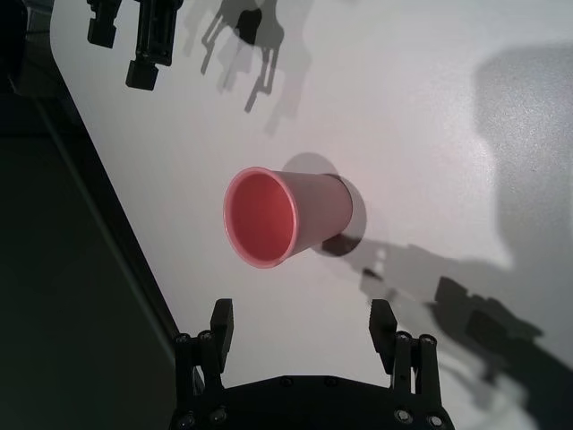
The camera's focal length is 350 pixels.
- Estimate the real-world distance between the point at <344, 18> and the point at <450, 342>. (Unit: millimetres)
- About 247 millimetres.
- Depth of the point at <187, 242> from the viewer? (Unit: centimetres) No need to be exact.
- Maybe 43 centimetres.
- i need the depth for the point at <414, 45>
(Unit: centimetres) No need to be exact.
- It's roughly 23 centimetres from the lens.
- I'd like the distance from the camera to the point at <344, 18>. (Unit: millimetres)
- 264 millimetres, roughly.
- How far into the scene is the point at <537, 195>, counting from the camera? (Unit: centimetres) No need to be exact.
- Approximately 20 centimetres.
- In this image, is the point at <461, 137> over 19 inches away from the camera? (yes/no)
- no
